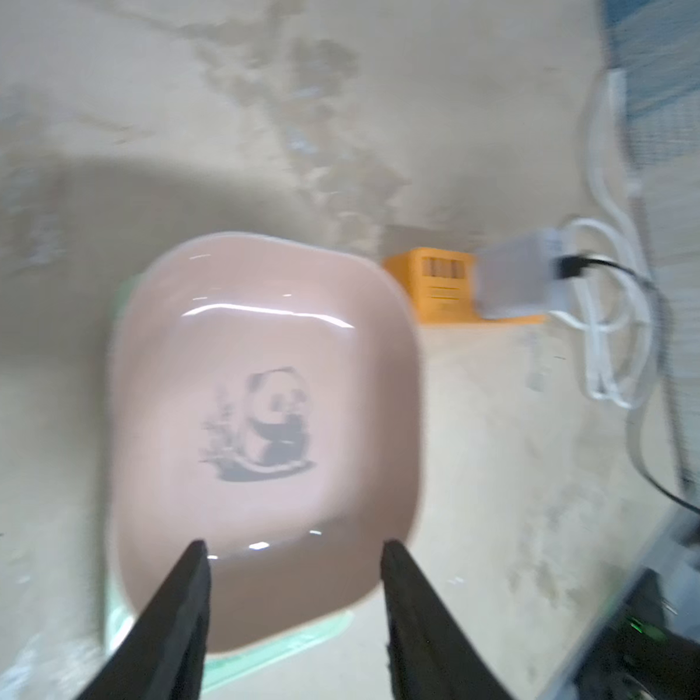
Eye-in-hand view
In this image, the white adapter sits on the gripper's right.
In the gripper's frame, the white adapter sits relative to its pointing line, up or down, at 0.2 centimeters up.
The sideways correction needed to align the end effector with the pink rounded-square panda tray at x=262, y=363 is 2.1 centimeters left.
Measured sideways from the fingers, the position of the orange plastic power strip is 9.2 centimeters right.
